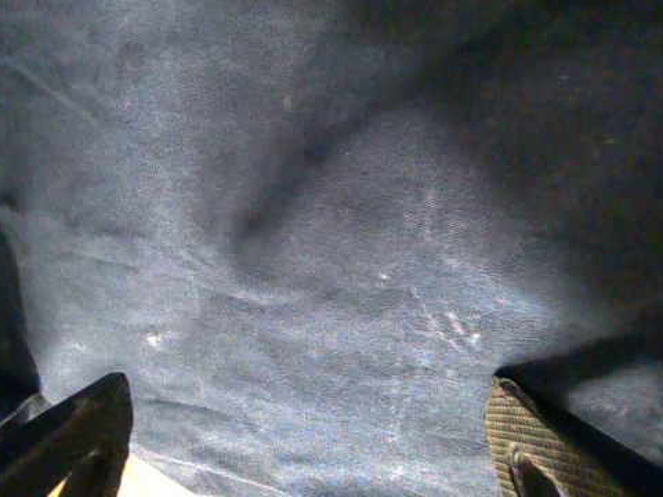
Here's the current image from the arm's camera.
What's the distance from my viewpoint to the spot at (555,398) in centimeters? Round it. Answer: The z-distance from the camera to the spot at (555,398) is 9 cm.
Which would the camera see as farther away: the spot at (645,250) or the spot at (301,333)? Answer: Comparing the spot at (645,250) with the spot at (301,333), the object at greater depth is the spot at (301,333).
Of the two, the spot at (315,456) and the spot at (625,144), which is closest to the camera? Answer: Comparing the spot at (315,456) with the spot at (625,144), the nearer to the camera is the spot at (625,144).
